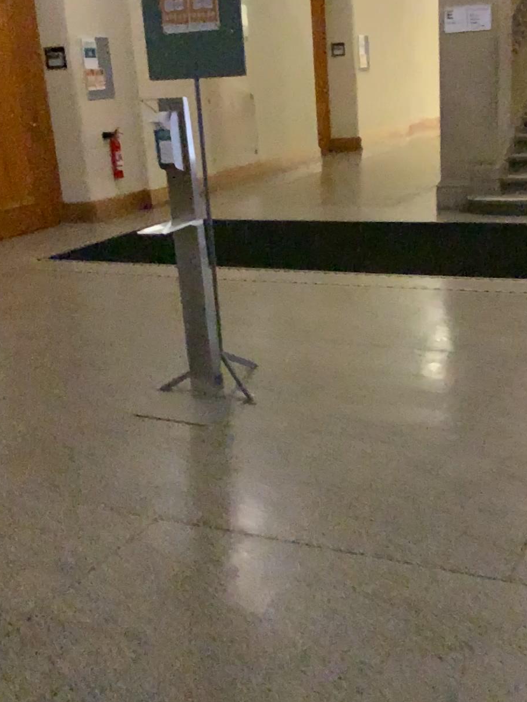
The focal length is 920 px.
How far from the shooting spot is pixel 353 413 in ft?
12.8

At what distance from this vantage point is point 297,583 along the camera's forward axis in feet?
8.82

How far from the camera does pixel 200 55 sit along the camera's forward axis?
12.8 feet

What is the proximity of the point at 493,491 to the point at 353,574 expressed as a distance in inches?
27.1

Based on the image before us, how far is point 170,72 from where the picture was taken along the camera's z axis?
3969 millimetres

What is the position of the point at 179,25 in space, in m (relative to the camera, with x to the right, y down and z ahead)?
(-0.35, -1.38, 3.88)

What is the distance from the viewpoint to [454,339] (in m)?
4.74

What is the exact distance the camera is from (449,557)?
2.75m

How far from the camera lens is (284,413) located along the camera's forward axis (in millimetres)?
3954

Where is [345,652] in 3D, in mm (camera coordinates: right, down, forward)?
(208, 765, 2350)

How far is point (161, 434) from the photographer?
384cm

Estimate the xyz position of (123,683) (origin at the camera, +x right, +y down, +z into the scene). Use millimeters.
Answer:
(-346, 821, 2321)

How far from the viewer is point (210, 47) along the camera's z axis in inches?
153

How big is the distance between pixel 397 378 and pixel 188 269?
108 centimetres

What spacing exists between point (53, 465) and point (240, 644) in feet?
4.79
